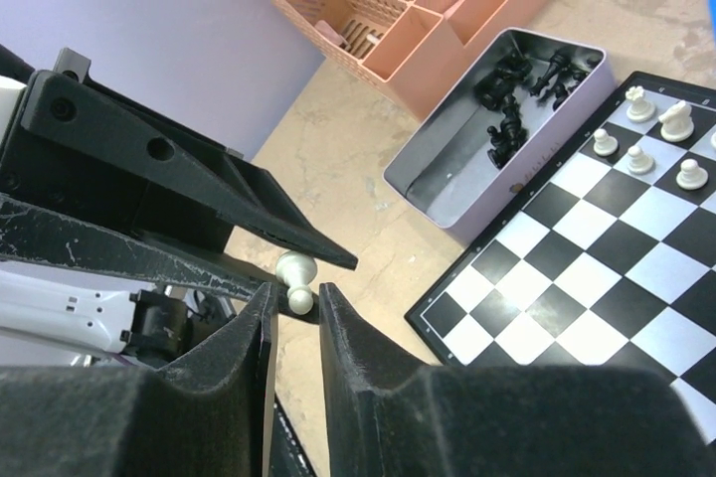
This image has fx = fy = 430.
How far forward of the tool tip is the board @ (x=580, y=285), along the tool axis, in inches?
4
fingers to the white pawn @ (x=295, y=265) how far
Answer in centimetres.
1
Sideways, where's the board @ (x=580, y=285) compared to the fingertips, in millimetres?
right: 207
